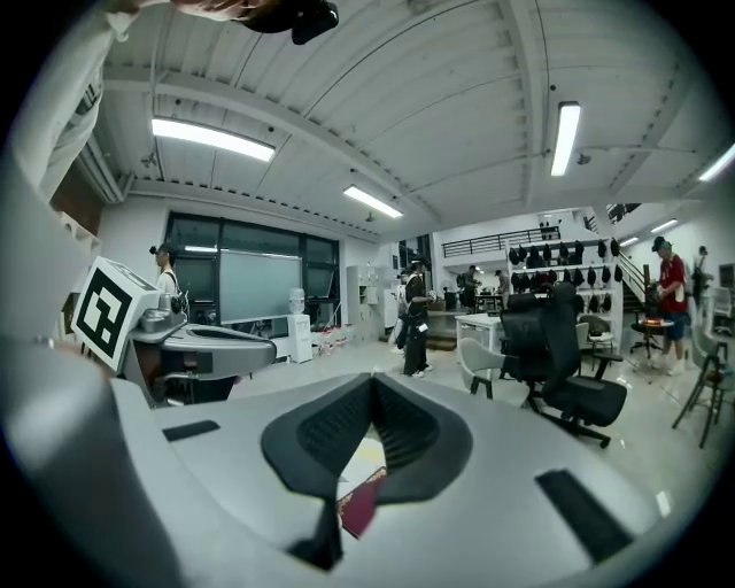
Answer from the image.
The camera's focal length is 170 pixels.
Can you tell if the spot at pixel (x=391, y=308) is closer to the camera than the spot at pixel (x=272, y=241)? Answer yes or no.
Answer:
no
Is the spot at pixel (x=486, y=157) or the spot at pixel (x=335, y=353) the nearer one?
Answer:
the spot at pixel (x=486, y=157)
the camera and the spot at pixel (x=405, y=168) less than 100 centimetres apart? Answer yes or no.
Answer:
no
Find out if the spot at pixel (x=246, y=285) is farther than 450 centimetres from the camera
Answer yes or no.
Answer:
no
